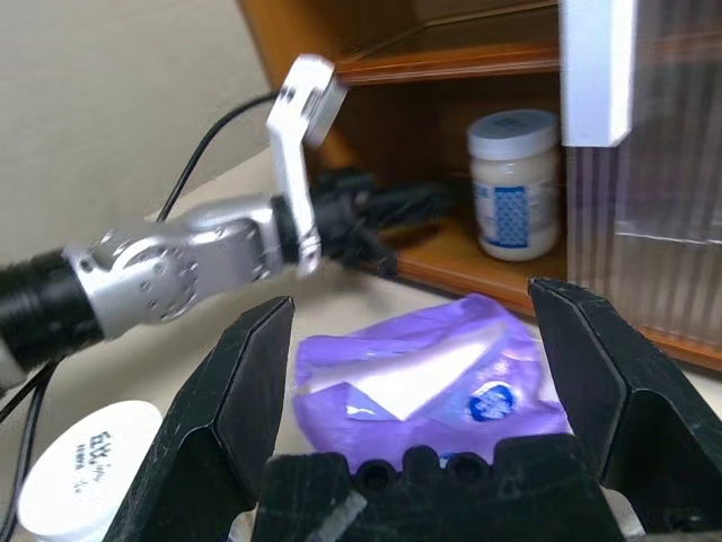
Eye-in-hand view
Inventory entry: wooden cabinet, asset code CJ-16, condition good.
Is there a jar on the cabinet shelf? Yes, there is.
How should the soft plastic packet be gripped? Gently, without squeezing hard.
What's the range from the camera to the point at pixel 429,377? Roughly 7.9 in.
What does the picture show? A robot gripper faces a purple and white plastic packet on a pale surface, with another robot arm reaching toward a wooden cabinet that holds a white-lidded jar.
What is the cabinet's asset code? CJ-16
How much deeper does the point at 625,94 sit in the image than the point at 181,496? Roughly 4.4 in.
